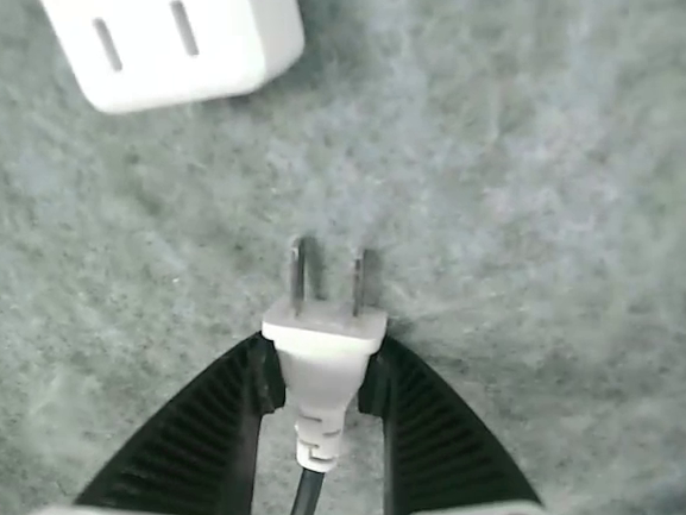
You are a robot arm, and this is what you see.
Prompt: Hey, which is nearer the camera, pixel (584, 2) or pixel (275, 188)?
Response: pixel (584, 2)

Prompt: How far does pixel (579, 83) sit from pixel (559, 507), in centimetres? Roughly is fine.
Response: 10 cm

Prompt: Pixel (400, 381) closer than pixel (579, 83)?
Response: no

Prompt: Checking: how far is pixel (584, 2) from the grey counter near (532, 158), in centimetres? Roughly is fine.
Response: 2 cm

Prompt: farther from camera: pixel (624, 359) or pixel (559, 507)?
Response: pixel (559, 507)

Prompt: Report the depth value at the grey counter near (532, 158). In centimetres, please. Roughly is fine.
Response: 8 cm

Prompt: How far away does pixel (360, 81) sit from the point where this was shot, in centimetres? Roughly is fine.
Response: 8 cm

